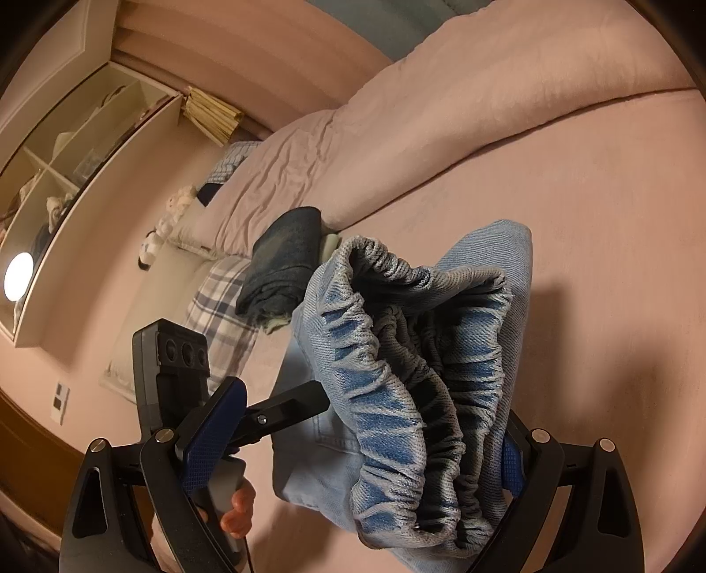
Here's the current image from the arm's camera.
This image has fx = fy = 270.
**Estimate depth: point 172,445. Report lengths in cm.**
6.0 cm

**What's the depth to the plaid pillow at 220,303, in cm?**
68.4 cm

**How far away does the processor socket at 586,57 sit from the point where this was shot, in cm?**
not in view

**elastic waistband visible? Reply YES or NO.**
YES

